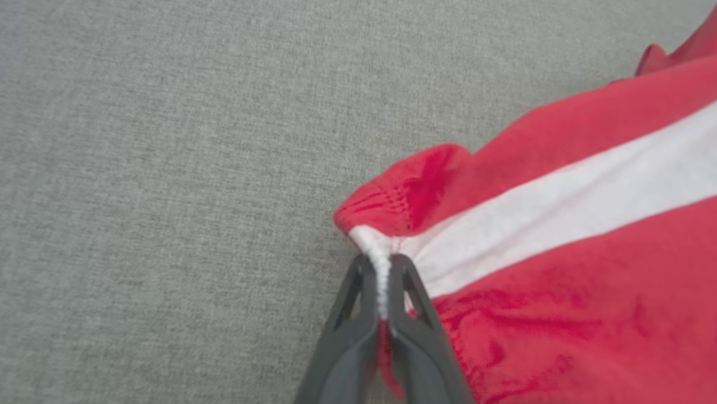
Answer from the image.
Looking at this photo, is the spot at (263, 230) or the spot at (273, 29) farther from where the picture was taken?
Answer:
My answer is the spot at (273, 29).
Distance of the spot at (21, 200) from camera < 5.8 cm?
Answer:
No.
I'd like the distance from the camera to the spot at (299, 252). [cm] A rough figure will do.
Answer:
It's roughly 13 cm from the lens.
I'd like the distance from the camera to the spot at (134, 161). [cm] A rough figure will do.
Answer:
Estimated at 14 cm.
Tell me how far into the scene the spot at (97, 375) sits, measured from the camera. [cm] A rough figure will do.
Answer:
11 cm, roughly.
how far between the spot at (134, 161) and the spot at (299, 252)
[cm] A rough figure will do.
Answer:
About 6 cm.
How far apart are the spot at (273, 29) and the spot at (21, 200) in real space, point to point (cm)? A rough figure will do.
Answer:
I'd say 11 cm.
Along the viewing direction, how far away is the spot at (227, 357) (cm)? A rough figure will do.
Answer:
It's about 12 cm away.
